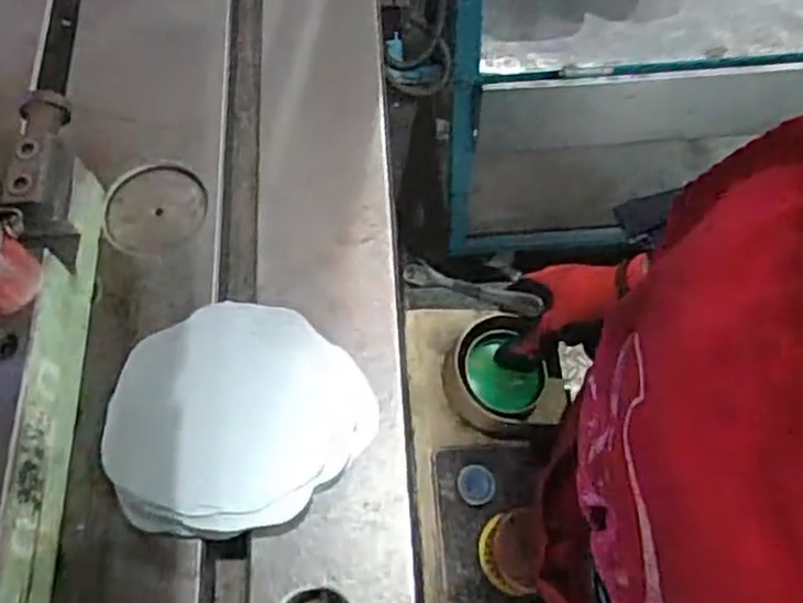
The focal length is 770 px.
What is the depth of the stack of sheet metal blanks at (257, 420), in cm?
54.6
